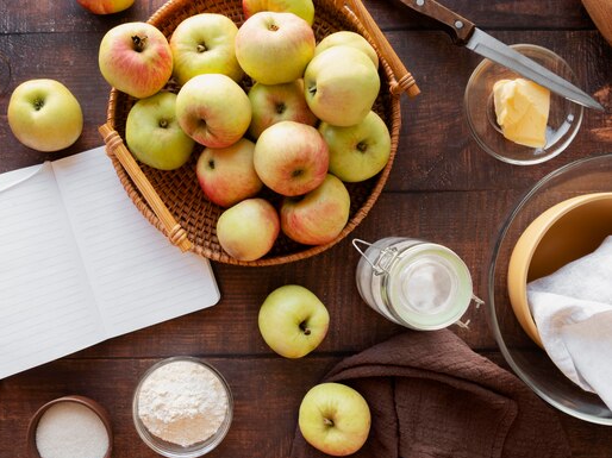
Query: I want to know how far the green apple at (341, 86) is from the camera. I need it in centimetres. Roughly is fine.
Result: around 84 cm
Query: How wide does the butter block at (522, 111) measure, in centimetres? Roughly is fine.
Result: around 6 cm
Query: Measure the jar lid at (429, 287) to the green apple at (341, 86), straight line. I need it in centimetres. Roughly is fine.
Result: around 22 cm
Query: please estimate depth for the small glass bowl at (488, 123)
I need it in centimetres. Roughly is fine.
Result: around 98 cm
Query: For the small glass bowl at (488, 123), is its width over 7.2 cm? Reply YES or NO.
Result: YES
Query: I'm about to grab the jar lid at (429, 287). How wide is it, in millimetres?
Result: around 83 mm
